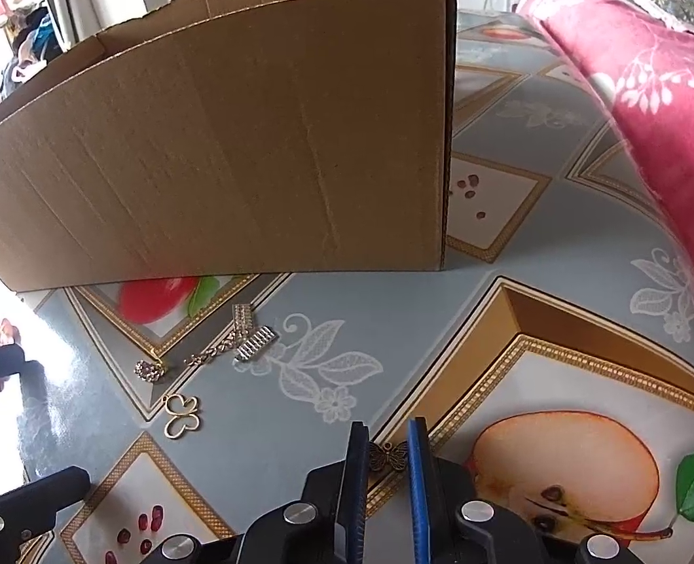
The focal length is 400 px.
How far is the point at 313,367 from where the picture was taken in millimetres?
144

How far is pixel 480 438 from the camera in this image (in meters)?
0.114

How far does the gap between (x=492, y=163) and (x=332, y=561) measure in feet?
0.648

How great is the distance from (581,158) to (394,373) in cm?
16.0

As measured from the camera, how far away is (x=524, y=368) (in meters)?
0.124

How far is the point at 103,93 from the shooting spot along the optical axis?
103 millimetres

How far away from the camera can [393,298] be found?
0.158 m

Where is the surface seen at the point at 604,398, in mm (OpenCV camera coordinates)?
(83, 36, 107)

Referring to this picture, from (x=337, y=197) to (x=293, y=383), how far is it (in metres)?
0.067

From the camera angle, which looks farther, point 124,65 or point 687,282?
point 687,282

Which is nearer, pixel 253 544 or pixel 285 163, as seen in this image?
pixel 253 544

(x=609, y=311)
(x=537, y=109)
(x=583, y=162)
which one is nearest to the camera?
(x=609, y=311)

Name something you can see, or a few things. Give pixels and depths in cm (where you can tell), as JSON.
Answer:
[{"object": "fruit-patterned table", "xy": [514, 249], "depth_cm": 15.9}, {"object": "small bronze butterfly charm", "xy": [390, 457], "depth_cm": 11.8}, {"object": "rhinestone chain", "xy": [246, 341]}, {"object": "tall open cardboard box", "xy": [226, 158], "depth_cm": 12.6}]

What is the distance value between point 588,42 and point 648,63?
11.9 centimetres

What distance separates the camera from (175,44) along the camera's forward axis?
0.092 metres

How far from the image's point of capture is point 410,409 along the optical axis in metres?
0.127

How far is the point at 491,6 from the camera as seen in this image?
1.514 metres

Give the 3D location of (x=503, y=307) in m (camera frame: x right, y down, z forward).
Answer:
(0.058, 0.009, 0.143)
